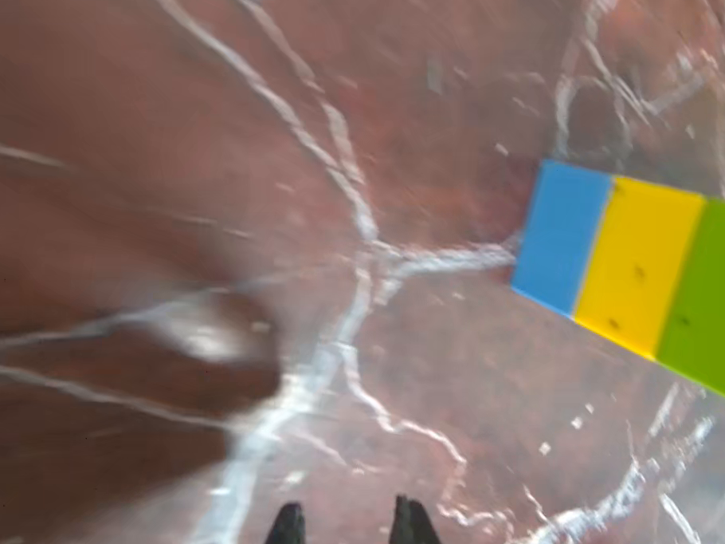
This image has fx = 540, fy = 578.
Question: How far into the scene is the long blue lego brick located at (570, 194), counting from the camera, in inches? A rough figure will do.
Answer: Close to 5 inches.

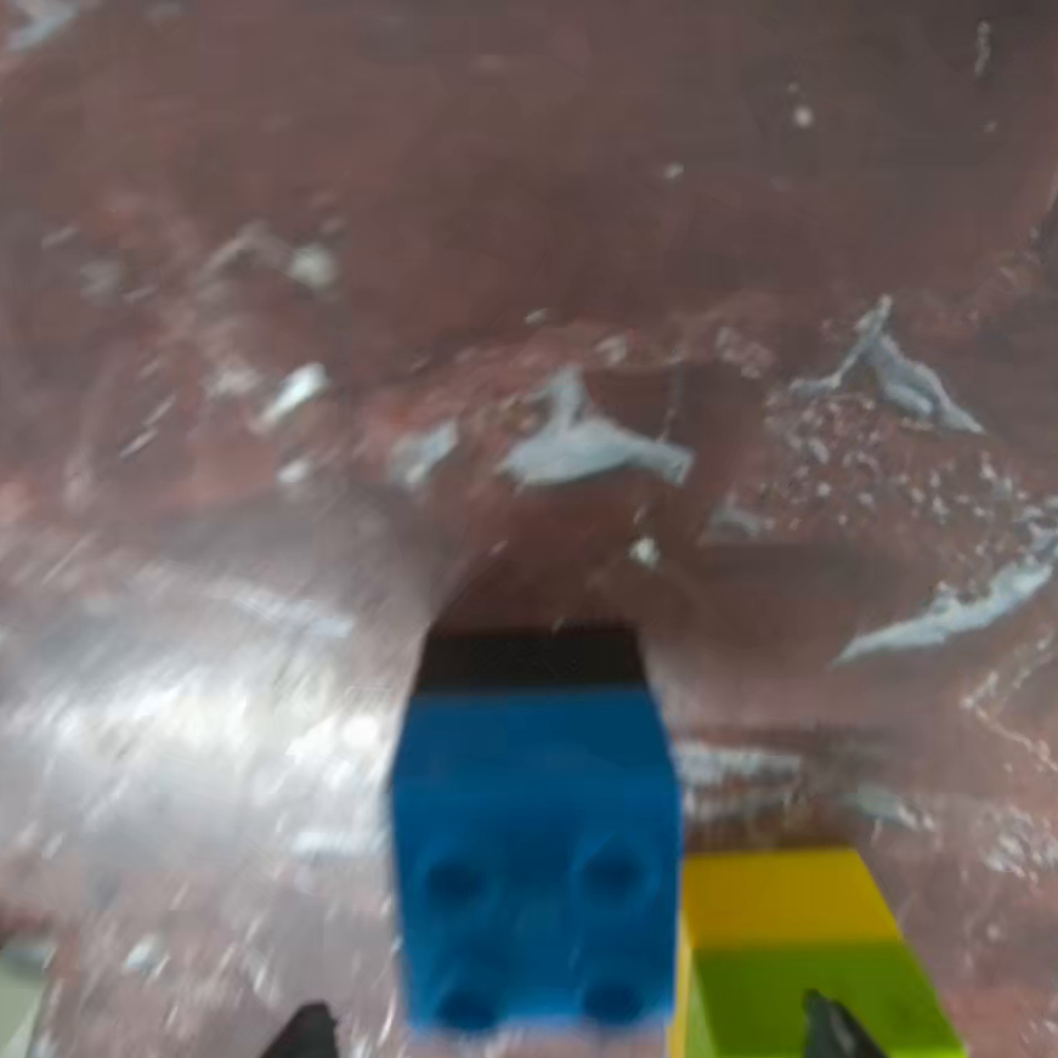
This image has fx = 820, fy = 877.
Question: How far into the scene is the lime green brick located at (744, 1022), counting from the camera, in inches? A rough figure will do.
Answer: Close to 4 inches.

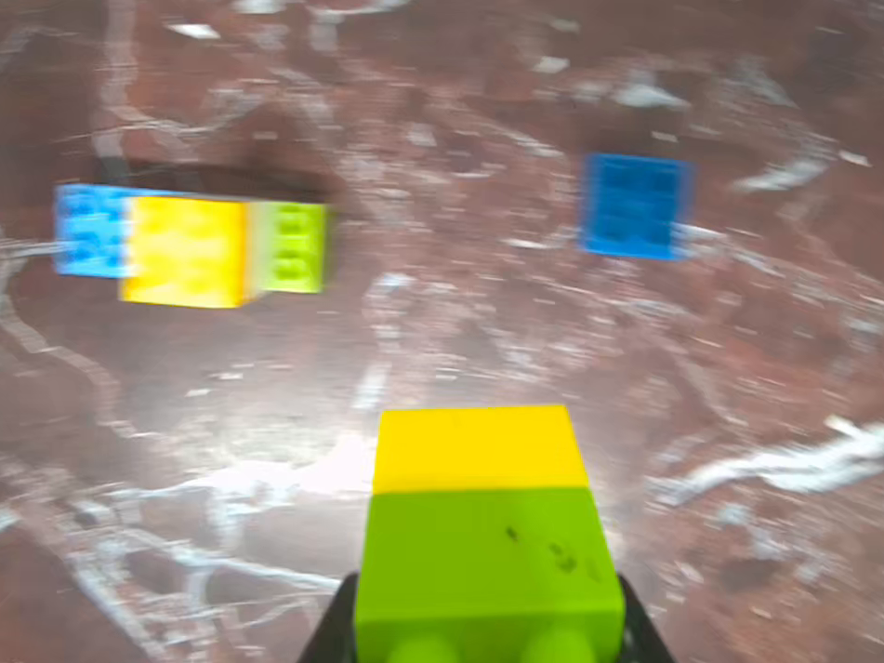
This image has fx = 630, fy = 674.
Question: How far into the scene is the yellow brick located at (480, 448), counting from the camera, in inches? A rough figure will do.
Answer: Close to 4 inches.

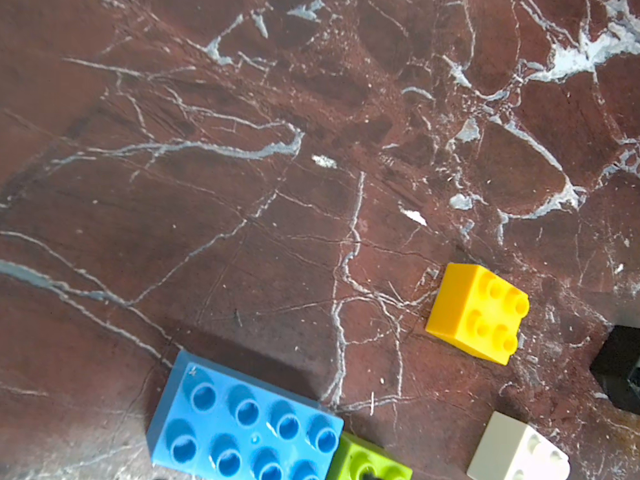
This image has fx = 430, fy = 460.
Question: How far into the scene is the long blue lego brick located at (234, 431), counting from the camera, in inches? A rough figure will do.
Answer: Close to 6 inches.

